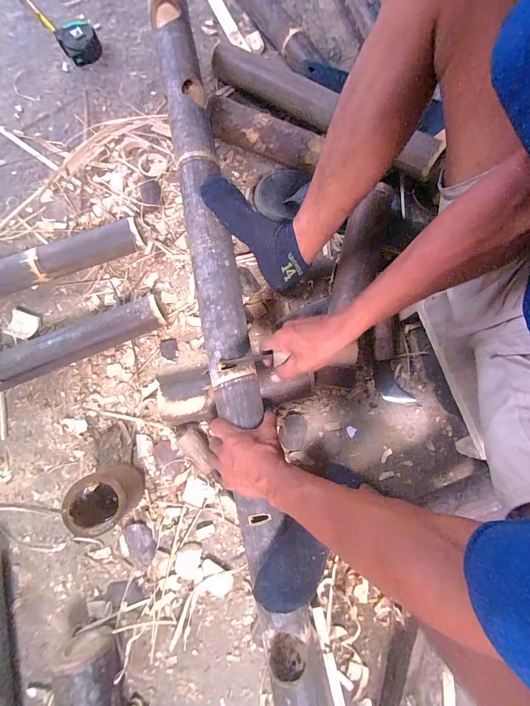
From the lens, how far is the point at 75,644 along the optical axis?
0.477 m

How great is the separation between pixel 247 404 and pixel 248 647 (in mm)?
414

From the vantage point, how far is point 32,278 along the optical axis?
575 millimetres

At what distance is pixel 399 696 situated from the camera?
473 mm

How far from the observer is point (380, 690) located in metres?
0.496

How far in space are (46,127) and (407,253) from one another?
81.6 centimetres

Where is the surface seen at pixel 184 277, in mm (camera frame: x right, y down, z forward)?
(-166, -157, 628)

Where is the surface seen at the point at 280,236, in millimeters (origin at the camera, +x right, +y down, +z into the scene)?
(26, -201, 525)

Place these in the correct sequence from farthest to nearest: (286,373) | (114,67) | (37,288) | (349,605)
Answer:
(114,67), (37,288), (349,605), (286,373)

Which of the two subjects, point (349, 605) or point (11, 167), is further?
point (11, 167)

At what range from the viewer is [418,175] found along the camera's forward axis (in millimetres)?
550

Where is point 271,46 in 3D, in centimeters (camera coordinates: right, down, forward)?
(1.6, -71.5, 70.7)

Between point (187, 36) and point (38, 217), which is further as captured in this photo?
point (38, 217)

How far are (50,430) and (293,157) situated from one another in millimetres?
706

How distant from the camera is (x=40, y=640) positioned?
50.1cm

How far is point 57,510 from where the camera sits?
1.772 feet

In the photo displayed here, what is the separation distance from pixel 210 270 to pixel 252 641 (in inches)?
24.78

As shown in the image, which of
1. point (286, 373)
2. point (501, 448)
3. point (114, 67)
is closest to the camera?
point (501, 448)

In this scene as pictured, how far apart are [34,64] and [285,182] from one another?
663mm

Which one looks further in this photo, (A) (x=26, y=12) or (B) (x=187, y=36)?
(A) (x=26, y=12)

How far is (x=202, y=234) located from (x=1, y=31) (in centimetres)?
77.0

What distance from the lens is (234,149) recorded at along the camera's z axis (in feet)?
2.204

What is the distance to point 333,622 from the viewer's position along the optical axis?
52.3 centimetres
